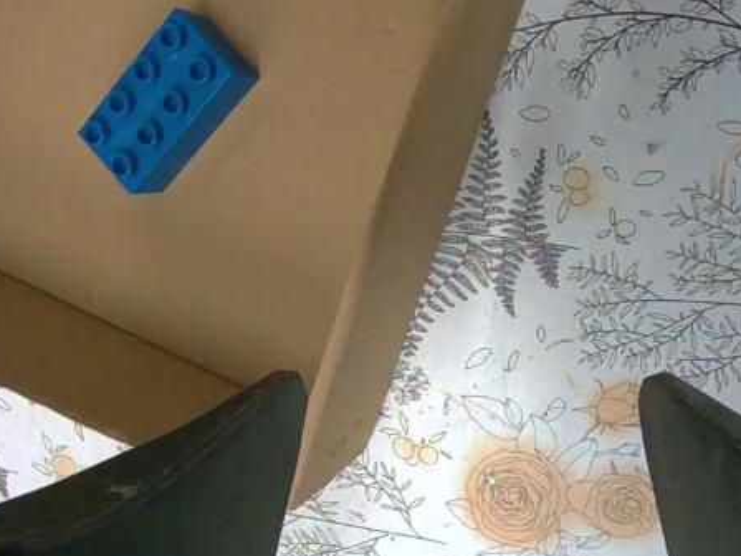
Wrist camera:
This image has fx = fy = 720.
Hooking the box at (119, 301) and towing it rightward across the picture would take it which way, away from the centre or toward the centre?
toward the centre

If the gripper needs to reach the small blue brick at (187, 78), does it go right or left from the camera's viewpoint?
left

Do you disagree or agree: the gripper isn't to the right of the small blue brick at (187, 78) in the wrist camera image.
disagree

